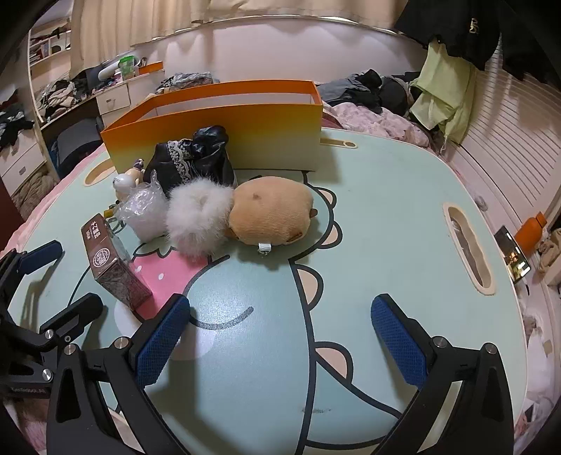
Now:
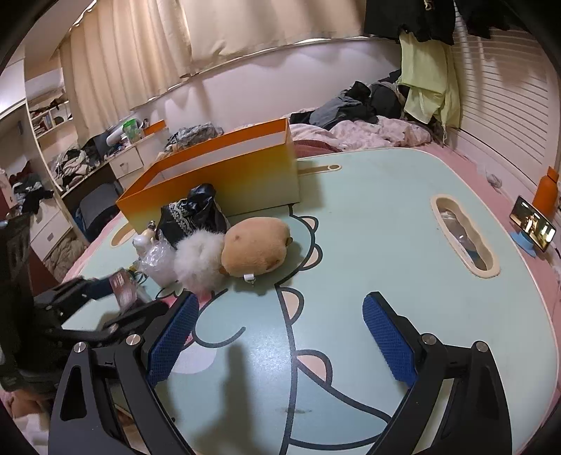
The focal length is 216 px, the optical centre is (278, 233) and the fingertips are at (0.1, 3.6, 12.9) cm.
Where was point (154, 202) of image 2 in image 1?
[144, 140]
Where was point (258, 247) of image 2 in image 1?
[283, 213]
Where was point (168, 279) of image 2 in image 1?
[153, 232]
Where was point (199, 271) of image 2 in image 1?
[200, 230]
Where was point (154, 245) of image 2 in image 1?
[141, 188]
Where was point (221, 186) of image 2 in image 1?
[233, 132]
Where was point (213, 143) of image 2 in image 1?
[225, 87]
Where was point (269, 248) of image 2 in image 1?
[294, 217]
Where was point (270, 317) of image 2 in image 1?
[284, 299]
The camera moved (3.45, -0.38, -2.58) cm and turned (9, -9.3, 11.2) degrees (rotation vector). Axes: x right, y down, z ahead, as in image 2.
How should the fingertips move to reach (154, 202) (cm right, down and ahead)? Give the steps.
In image 1: (144, 140)
Lens distortion: too large to triangulate
Estimated depth ≈ 22.3 cm
Right of the camera ≈ -14.6 cm
Down from the camera ≈ -3.7 cm
Offset = (right, down, depth) - fingertips = (-14.6, -3.7, 22.3) - (0.1, 3.6, 12.9) = (-14.7, -7.3, 9.4) cm
If I closed now, would that point be between the fingertips? no
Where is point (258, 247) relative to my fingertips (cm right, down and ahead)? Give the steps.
In image 1: (283, 213)
Lens distortion: small
Without the rotation = (283, 213) rotated by (-9, 9.3, -11.2) degrees = (318, 243)
Parallax in x = 318 - 258 = 60 px
Pixels from centre = 318 - 278 = 40 px
Depth = (focal length × move right - pixels from centre × move ahead) / parallax = (216 × 3.45 - 40 × (-2.58)) / 60 = (745.2 - (-103.2)) / 60 = 848.4 / 60 = 14.1 cm
Right of the camera = (x - centre x) × depth / focal length = (258 - 278) × 14.1 / 216 = -1.3 cm
Down from the camera = (y - centre y) × depth / focal length = (247 - 233) × 14.1 / 216 = 0.9 cm
Offset = (right, down, depth) - fingertips = (-1.3, 0.9, 14.1) - (0.1, 3.6, 12.9) = (-1.4, -2.7, 1.2) cm
If I closed now, would that point be between the fingertips? no
